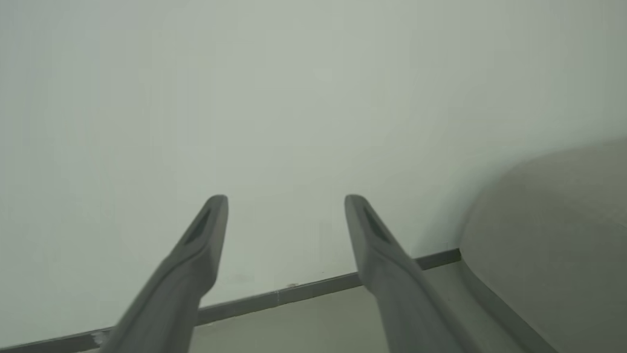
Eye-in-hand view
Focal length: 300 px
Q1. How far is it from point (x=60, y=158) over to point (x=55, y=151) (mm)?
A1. 11 mm

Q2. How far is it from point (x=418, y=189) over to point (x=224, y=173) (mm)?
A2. 386 mm

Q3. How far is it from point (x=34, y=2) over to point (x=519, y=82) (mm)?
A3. 747 mm

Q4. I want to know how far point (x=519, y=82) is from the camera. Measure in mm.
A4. 563 mm

